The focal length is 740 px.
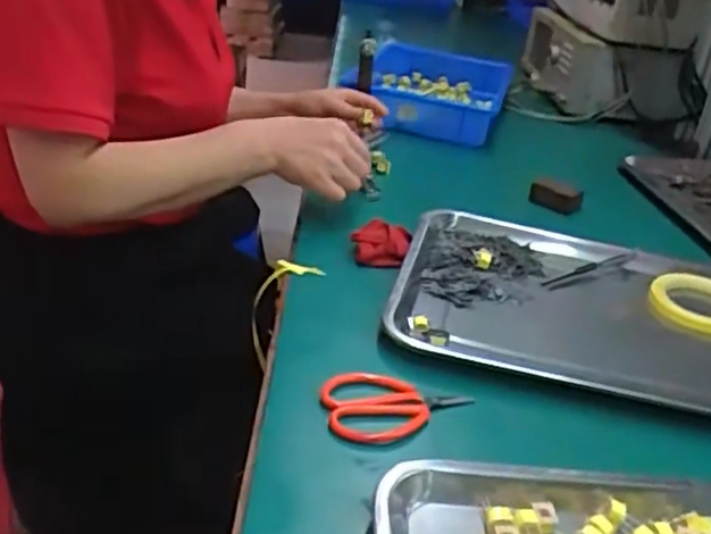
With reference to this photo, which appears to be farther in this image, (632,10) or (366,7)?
(366,7)

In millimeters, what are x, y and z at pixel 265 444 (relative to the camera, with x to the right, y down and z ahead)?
(-63, 124, 521)

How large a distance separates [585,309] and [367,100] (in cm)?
37.9

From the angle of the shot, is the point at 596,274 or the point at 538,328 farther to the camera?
the point at 596,274

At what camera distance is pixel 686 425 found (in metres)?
0.570

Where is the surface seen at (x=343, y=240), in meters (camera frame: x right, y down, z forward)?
(-0.012, -0.027, 0.763)

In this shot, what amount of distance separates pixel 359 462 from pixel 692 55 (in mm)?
957

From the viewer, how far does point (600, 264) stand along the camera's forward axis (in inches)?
30.61

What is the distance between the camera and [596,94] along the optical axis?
1247mm

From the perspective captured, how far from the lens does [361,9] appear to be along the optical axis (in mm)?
2252

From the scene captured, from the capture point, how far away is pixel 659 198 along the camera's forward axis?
1021 millimetres

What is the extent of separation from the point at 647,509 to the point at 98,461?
0.697 m

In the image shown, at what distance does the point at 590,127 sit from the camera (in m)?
1.255

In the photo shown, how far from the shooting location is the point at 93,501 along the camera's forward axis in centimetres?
97.9

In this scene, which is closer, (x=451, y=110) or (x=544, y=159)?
(x=451, y=110)

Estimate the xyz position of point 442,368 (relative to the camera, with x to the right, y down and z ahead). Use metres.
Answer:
(0.069, 0.081, 0.591)

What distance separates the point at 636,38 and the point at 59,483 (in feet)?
3.547

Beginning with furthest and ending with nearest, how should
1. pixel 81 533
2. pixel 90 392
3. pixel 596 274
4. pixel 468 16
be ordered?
pixel 468 16
pixel 81 533
pixel 90 392
pixel 596 274

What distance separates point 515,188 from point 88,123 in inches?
31.70

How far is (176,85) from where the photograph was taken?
0.831 m

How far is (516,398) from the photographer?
58.0 cm

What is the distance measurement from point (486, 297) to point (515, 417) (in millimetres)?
164

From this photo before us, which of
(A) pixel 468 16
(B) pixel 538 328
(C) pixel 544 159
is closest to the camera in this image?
(B) pixel 538 328
